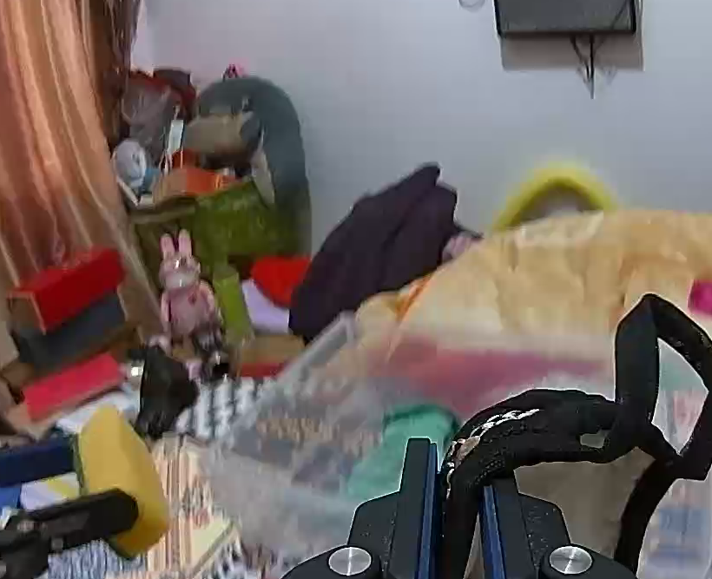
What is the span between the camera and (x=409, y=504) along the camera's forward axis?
8.9 cm

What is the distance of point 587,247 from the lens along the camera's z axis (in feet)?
2.588

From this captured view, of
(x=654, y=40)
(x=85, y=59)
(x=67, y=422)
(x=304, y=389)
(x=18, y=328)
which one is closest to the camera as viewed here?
(x=304, y=389)

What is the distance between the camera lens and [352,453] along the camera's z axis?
1.200 ft

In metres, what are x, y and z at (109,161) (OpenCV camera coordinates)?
(-0.929, -0.481, 1.819)

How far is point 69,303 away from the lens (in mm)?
1102

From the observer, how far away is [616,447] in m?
0.102

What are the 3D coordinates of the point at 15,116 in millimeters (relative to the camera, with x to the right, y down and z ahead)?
(-1208, -606, 1527)

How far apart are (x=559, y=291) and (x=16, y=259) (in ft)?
5.458

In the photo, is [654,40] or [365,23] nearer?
[654,40]

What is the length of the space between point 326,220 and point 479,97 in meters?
0.737

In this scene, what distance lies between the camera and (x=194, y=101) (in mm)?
1973

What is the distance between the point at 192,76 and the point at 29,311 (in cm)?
135.0

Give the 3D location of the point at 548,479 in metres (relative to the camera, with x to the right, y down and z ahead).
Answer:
(0.042, 0.042, 0.109)

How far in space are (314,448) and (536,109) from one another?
4.586 ft

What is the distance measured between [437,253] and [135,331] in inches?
30.16

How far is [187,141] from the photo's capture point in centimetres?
186.7

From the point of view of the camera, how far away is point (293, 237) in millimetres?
2006

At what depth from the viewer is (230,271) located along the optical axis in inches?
46.70

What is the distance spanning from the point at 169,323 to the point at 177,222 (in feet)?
1.916

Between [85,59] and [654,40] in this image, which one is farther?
[85,59]

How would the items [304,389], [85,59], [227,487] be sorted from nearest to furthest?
1. [227,487]
2. [304,389]
3. [85,59]

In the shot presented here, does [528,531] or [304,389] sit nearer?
[528,531]
